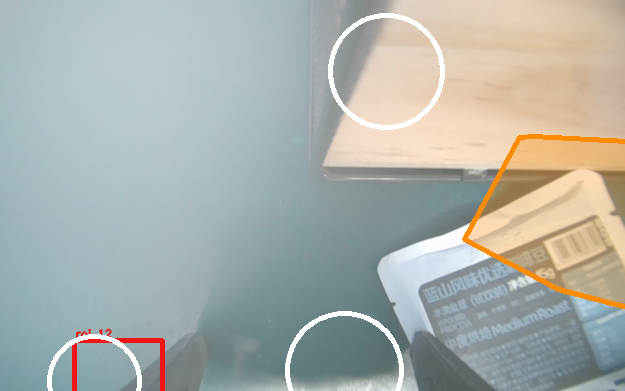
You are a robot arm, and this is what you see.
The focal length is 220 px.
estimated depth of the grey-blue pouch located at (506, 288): 4 inches
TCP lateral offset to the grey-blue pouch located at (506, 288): 3 inches right
